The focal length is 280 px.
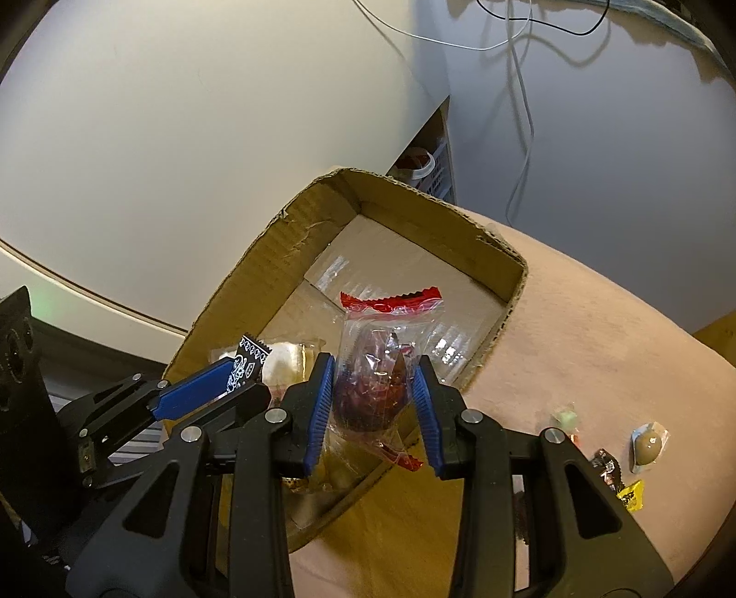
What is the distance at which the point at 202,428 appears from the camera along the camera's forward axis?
2.57 inches

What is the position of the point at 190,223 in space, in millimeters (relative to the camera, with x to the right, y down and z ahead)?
(-164, -64, 219)

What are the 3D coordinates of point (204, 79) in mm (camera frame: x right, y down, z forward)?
(-138, -178, 156)

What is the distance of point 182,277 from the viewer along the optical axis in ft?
0.769

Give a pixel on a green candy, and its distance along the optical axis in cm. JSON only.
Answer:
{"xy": [566, 419], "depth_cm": 14.1}

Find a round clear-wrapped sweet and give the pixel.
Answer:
(648,446)

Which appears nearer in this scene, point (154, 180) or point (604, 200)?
point (154, 180)

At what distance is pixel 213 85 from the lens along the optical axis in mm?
167

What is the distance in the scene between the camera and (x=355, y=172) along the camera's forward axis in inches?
7.55

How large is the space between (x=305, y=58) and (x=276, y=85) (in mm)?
49

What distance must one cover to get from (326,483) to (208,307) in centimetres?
15.8

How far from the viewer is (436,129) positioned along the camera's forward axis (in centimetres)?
55.6

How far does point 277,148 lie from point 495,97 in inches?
17.09

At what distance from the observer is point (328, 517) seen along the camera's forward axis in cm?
16.1

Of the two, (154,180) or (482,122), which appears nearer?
(154,180)

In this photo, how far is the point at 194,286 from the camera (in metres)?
0.252

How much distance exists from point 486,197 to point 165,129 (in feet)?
2.419

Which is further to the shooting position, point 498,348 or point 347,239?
point 347,239

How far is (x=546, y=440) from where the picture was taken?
0.059 m

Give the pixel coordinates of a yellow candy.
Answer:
(630,495)
